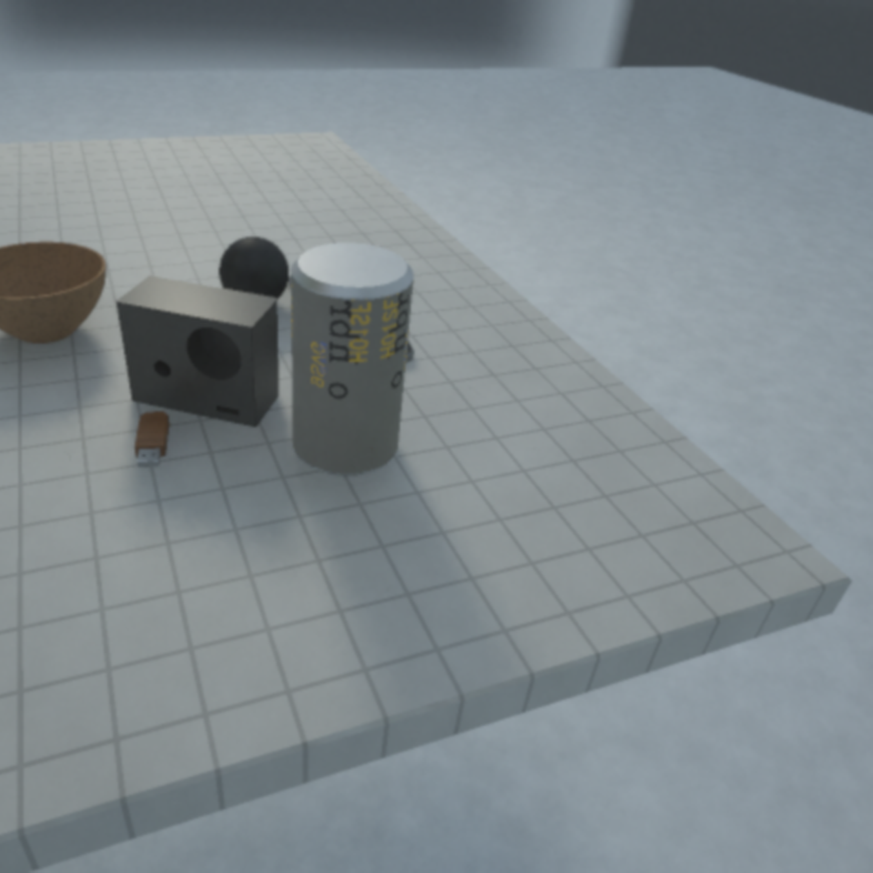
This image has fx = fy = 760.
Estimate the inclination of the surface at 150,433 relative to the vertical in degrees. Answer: around 90°
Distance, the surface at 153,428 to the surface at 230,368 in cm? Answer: around 6.1 centimeters
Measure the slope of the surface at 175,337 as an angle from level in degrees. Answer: around 90°
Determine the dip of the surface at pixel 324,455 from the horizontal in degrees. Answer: around 90°
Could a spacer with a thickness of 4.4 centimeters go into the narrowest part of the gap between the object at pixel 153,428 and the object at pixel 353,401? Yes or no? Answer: yes
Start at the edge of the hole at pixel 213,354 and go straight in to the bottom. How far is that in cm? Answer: around 1.9 centimeters
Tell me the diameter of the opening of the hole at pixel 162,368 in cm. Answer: around 1.2 centimeters
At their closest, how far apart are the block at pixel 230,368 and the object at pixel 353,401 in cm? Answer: around 2.7 centimeters
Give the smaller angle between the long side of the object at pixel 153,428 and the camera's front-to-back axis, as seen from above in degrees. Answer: around 16°
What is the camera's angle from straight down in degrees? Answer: around 55°
